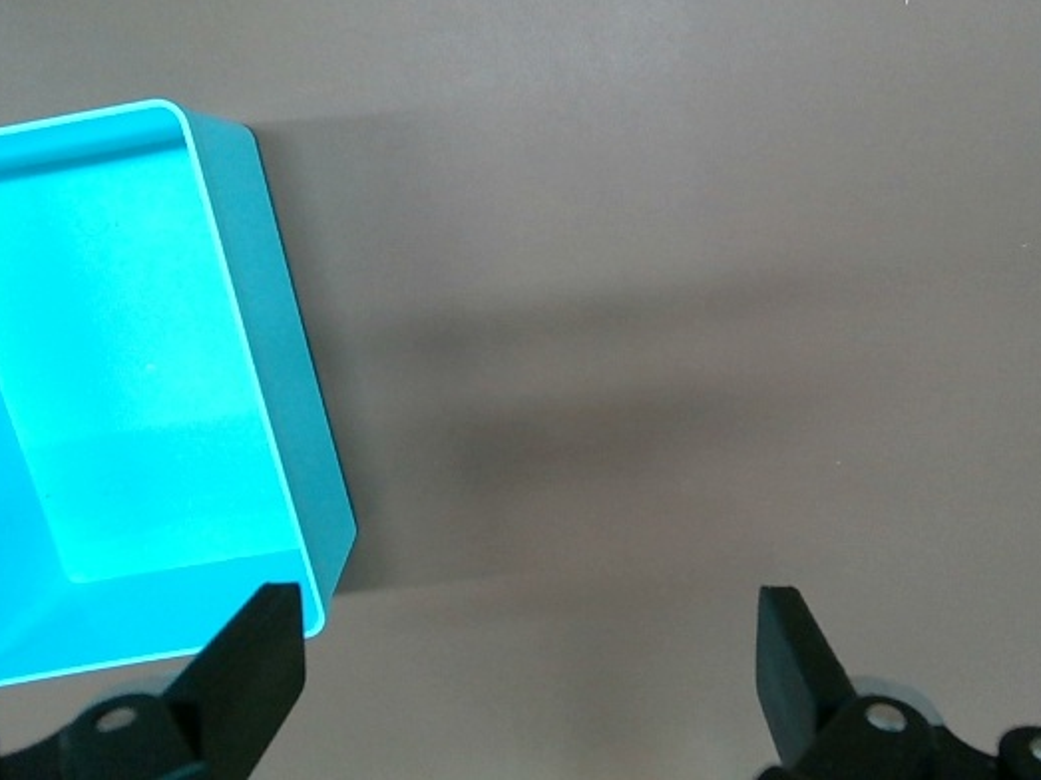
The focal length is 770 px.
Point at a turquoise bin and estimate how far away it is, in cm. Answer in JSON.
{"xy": [142, 470], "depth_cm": 54.6}
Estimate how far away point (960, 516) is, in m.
0.56
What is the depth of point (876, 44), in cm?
48.4
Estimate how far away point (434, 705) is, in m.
0.59
